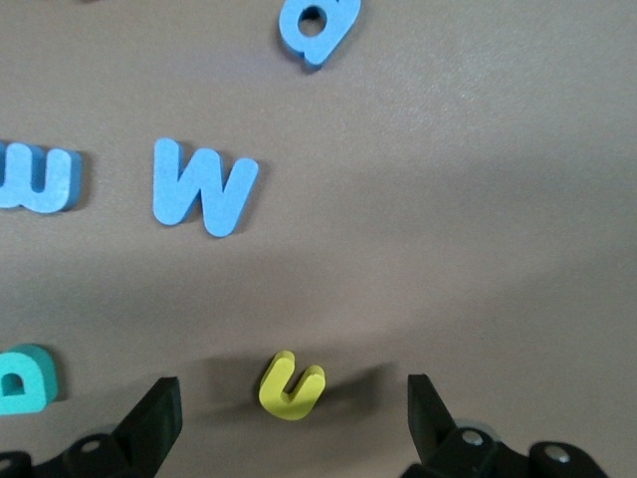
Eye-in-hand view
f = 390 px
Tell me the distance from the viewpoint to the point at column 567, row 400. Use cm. 17.5 cm.
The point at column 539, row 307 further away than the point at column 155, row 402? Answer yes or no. Yes.
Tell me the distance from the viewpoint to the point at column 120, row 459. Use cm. 9.6 cm.
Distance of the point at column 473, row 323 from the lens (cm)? 16.7 cm.
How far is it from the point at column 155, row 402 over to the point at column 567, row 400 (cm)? 17.6 cm.
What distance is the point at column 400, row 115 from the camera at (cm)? 15.3 cm.
